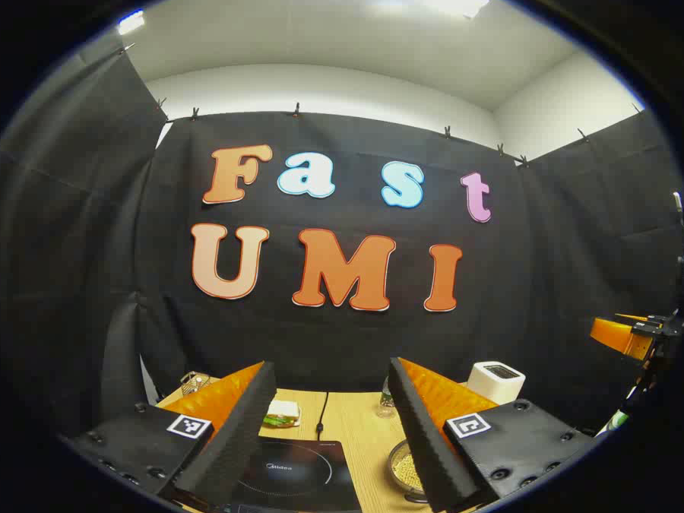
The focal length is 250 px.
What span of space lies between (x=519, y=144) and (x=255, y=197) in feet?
6.26

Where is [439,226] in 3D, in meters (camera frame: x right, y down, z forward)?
(0.411, -0.144, 0.959)

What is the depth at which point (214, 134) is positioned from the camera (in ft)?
3.08

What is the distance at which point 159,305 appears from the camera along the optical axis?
2.709ft

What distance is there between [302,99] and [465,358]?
1.85 meters

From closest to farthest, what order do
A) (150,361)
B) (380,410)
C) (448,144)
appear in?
(380,410), (150,361), (448,144)

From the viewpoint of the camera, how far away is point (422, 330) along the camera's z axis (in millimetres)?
910

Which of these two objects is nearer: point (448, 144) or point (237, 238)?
point (237, 238)

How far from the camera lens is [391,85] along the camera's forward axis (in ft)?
4.52

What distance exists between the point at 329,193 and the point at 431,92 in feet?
4.97

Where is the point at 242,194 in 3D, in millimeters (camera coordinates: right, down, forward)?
(-412, -295, 919)

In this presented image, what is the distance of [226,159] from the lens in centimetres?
92.5

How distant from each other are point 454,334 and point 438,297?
21.4 centimetres

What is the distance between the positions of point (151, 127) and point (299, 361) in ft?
4.72

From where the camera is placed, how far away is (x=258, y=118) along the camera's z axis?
0.97 m

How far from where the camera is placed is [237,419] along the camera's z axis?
75mm

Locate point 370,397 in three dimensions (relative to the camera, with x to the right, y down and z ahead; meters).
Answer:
(0.117, 0.608, 0.777)

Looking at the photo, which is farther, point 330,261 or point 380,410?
point 330,261

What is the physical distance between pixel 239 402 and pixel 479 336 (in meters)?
1.13

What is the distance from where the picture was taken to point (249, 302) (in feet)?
2.90

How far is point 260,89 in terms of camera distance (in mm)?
1180

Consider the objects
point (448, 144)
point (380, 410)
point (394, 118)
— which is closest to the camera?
point (380, 410)

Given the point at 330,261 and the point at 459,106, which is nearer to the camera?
the point at 330,261
